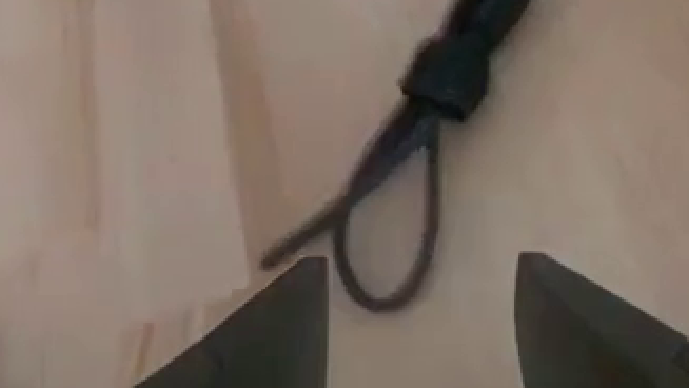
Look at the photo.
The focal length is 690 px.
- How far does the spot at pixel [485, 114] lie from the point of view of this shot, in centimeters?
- 17.2cm.
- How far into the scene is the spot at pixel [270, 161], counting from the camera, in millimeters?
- 193mm.
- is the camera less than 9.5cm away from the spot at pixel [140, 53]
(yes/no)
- No.
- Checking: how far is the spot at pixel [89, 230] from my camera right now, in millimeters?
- 209mm.
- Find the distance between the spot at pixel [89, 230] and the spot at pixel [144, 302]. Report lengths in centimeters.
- 3.4cm.
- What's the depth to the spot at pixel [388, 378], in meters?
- 0.159m.
